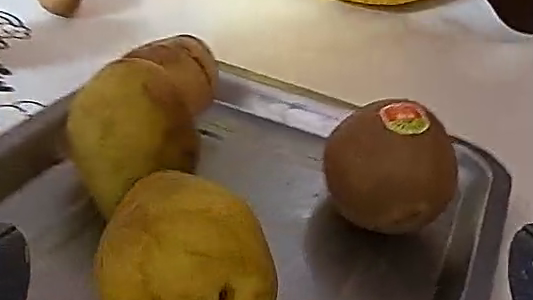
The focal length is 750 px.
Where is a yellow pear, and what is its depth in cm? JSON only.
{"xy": [183, 260], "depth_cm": 20.4}
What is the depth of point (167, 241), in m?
0.206
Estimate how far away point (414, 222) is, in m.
0.290
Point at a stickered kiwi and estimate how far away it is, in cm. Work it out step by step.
Position in the image: (388, 165)
Edge pixels: (380, 101), (400, 234)
Span in pixels = sqrt((400 - 380)^2 + (234 - 101)^2) = 134 px
Actual span: about 5.5 cm
Depth = focal length * actual span / span in pixels = 750 * 5.5 / 134 = 30.8 cm
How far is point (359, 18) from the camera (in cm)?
55.9
